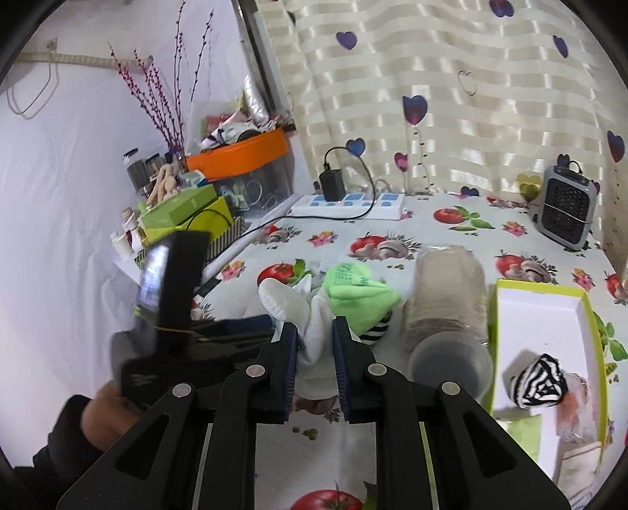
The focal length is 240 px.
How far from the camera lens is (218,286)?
1.377 feet

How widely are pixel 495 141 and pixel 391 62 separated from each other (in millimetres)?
267

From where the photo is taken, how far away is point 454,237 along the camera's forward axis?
361mm

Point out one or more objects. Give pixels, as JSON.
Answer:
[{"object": "small heater", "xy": [566, 212]}, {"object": "white sock", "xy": [309, 318]}, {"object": "black-and-white striped sock", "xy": [538, 385]}]

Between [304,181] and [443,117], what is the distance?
1.435 ft

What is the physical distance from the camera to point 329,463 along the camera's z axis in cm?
15.6

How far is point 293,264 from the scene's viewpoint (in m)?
0.41

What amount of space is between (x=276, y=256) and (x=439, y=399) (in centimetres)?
40.6

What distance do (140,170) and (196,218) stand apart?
0.62m

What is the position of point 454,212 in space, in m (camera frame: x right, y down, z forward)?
(0.289, -0.105, 0.424)

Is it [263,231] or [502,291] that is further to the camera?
[263,231]

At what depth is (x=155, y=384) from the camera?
0.10 m

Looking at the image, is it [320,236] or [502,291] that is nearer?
[502,291]

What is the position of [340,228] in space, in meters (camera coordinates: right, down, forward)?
(0.056, -0.070, 0.474)

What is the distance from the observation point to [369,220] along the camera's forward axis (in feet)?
1.55

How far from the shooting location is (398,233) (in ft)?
1.34

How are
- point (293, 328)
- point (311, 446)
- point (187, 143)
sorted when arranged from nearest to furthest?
1. point (293, 328)
2. point (311, 446)
3. point (187, 143)

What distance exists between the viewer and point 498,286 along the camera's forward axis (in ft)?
0.73
